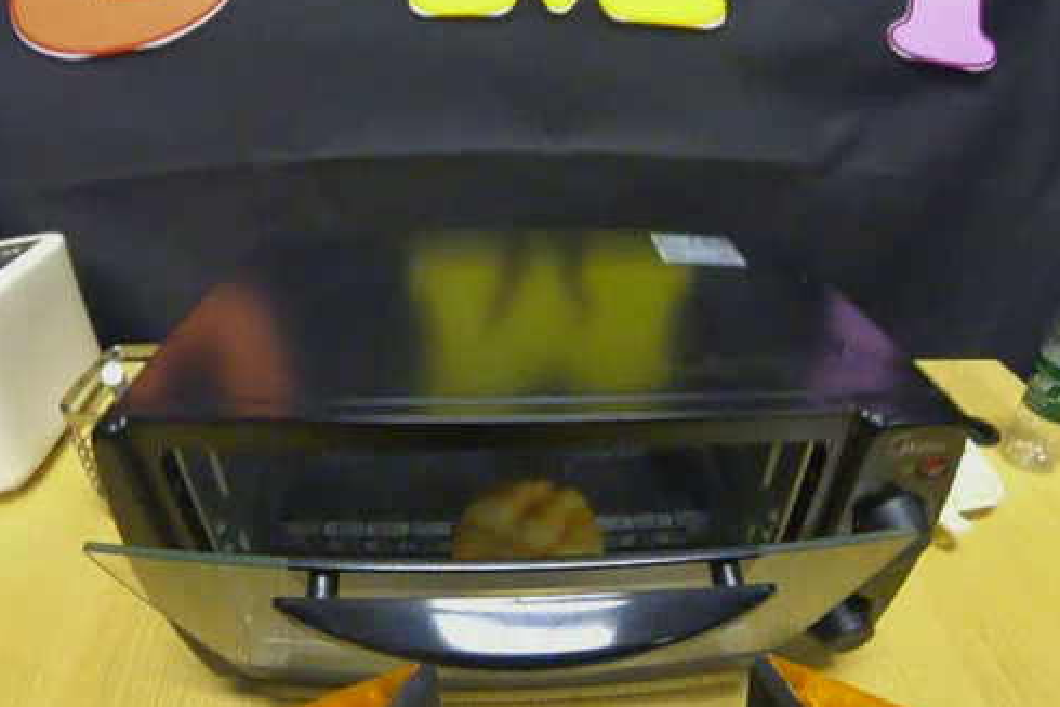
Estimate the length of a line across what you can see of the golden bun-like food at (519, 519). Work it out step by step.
Physical span ~ 6.2 cm
Edge pixels: (458, 521), (594, 517)
Span in pixels = sqrt((594 - 458)**2 + (521 - 517)**2) = 136 px
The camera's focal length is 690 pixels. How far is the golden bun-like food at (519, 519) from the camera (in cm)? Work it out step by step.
Distance = focal length * physical span / span in pixels = 690 * 6.2 / 136 = 31.5 cm
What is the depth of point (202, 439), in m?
0.191
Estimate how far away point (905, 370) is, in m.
0.253
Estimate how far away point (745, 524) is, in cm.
30.4
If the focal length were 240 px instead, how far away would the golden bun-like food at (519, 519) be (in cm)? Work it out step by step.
Distance = focal length * physical span / span in pixels = 240 * 6.2 / 136 = 10.9 cm
